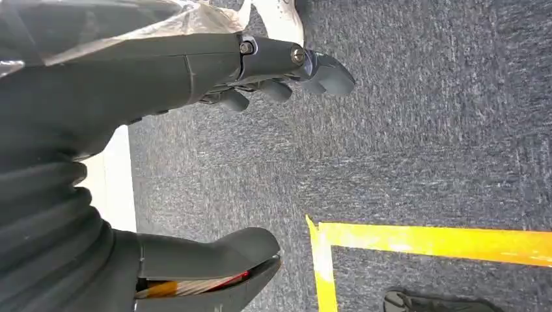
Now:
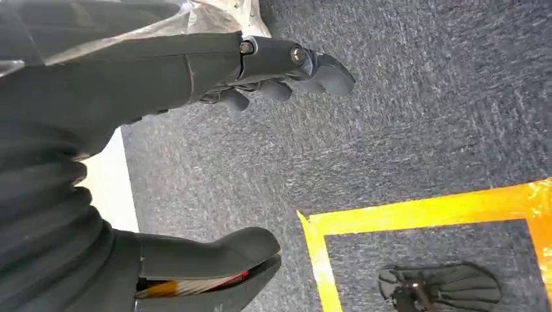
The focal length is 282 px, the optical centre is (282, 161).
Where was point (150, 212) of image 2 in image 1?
[148, 189]
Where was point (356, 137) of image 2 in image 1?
[382, 151]
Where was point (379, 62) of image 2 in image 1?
[420, 75]
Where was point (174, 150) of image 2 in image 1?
[181, 131]
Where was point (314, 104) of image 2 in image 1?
[340, 109]
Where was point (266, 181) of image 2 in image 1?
[277, 179]
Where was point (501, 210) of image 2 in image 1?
[531, 254]
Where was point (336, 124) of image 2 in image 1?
[361, 134]
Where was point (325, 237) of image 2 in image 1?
[332, 247]
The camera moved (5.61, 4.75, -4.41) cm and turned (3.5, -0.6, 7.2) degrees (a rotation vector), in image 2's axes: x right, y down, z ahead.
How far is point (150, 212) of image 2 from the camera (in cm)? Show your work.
Match in image 1: (148, 189)
Lens distortion: small
Corrected for the turn = (148, 189) rotated by (-3.5, 0.6, -7.2) degrees = (156, 223)
Disparity in y = 223 - 212 = 11 px
Pixels from centre = 223 - 161 = 62 px
Depth = (focal length * move down - pixels from centre * move ahead) / disparity = (282 * 4.75 - 62 * (-4.41)) / 11 = (1339.5 - (-273.42)) / 11 = 1612.92 / 11 = 146.6 cm
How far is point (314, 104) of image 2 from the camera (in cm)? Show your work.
Match in image 1: (340, 109)
Lens distortion: small
Corrected for the turn = (340, 109) rotated by (-3.5, 0.6, -7.2) degrees = (337, 120)
Disparity in x = 337 - 314 = 23 px
Pixels from centre = 337 - 282 = 55 px
Depth = (focal length * move right - pixels from centre * move ahead) / disparity = (282 * 5.61 - 55 * (-4.41)) / 23 = (1582.02 - (-242.55)) / 23 = 1824.57 / 23 = 79.3 cm
